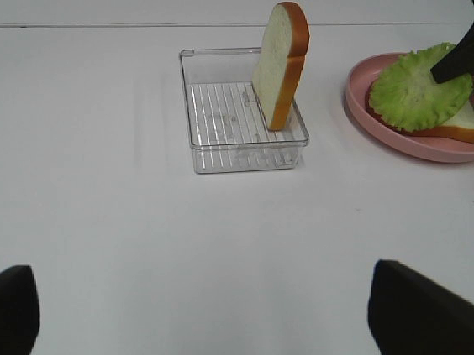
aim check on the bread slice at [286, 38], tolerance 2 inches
nope
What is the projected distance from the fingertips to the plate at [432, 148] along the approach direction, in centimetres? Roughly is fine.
about 36 centimetres
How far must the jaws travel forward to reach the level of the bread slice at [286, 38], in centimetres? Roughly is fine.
about 38 centimetres
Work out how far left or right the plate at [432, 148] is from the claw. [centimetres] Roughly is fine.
right: 27 centimetres
